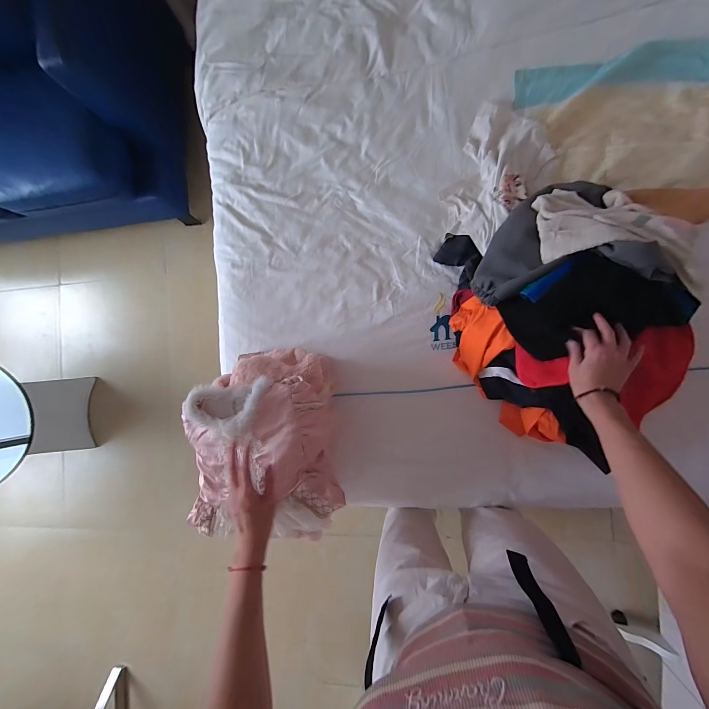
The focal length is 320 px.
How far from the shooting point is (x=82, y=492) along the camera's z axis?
150.7 centimetres

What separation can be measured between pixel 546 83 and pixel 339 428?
38.62 inches

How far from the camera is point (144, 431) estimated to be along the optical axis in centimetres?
158.0

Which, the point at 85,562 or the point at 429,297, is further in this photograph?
the point at 85,562

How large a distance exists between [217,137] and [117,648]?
84.56 inches

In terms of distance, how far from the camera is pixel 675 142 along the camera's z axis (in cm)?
71.6

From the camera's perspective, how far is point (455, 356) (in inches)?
31.25

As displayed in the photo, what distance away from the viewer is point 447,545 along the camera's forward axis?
1250 millimetres

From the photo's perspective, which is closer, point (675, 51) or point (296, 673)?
point (675, 51)

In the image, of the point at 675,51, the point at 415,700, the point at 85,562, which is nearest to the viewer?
the point at 415,700

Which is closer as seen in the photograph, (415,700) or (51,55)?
(415,700)

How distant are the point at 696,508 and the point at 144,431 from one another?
73.91 inches

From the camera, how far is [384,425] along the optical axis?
80.4 cm

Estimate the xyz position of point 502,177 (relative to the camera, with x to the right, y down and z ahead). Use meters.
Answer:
(0.343, -0.411, 0.748)

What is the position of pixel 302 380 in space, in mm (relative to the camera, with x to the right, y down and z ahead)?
(-109, 53, 671)

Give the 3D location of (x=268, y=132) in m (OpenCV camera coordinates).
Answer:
(-0.239, -0.614, 0.893)

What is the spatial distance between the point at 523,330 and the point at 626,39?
0.759 meters

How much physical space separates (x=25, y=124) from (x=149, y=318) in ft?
2.506

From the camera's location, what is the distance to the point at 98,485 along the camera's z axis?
1539 mm

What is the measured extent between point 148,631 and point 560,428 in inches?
73.44

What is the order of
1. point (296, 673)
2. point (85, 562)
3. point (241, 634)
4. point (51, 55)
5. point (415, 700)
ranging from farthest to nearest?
1. point (85, 562)
2. point (296, 673)
3. point (51, 55)
4. point (241, 634)
5. point (415, 700)

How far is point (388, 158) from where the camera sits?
2.738 feet

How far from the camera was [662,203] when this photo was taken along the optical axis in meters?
0.752
